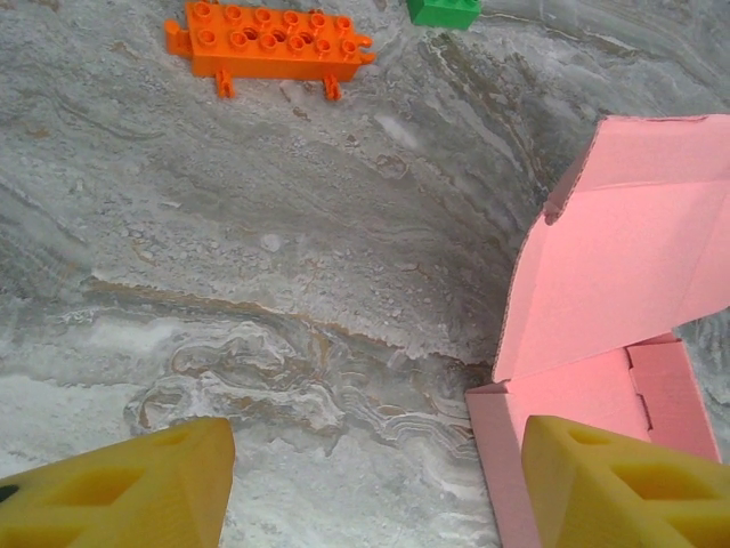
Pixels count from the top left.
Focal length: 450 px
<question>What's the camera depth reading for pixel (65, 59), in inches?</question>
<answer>about 8.8 inches</answer>
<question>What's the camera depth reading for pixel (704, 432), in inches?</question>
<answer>about 11.4 inches</answer>
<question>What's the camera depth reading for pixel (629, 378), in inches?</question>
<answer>about 12.8 inches</answer>
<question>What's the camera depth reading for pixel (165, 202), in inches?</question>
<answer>about 9.0 inches</answer>
